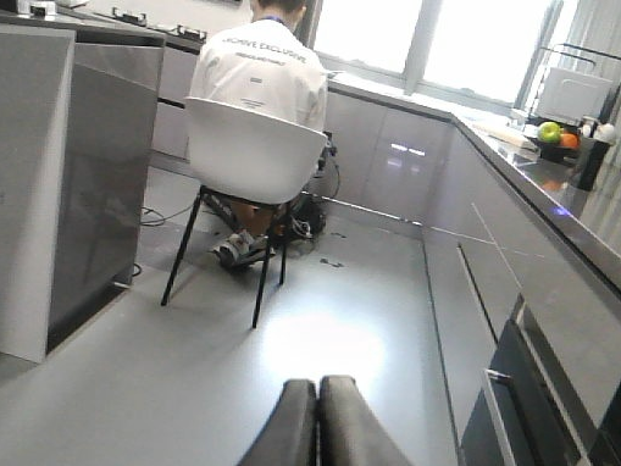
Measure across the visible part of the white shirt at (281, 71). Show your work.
Real size ~ 43.8 cm
Endpoints: (203, 50), (326, 84)
Size in pixels = sqrt((326 - 203)**2 + (84 - 50)**2) = 128 px
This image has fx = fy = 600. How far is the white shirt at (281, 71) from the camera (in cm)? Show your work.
Distance = focal length * real size / size in pixels = 600 * 43.8 / 128 = 205.3 cm
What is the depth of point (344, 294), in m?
2.768
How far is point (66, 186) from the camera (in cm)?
159.4
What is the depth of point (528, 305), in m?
1.371
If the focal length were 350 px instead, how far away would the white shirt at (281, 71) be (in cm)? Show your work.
Distance = focal length * real size / size in pixels = 350 * 43.8 / 128 = 119.8 cm
